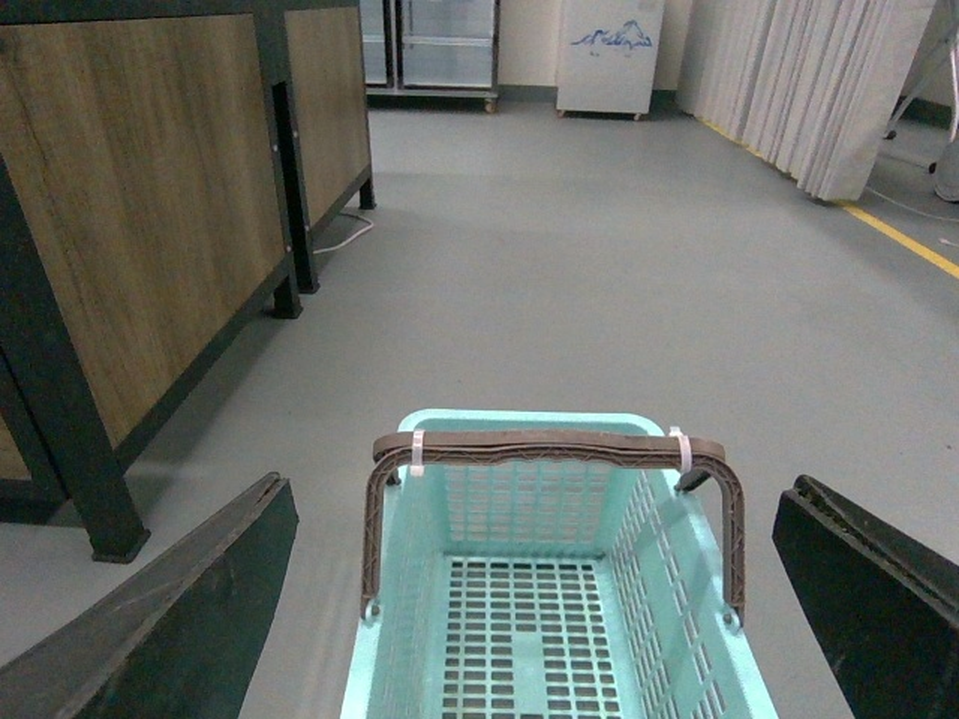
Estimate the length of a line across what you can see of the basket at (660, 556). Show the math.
Actual size ~ 27.3 cm
Edge pixels: (361, 563), (743, 563)
Size in pixels = 743 - 361 = 382 px
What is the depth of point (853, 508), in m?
0.089
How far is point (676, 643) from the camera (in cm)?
50.0
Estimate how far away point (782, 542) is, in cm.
9.8
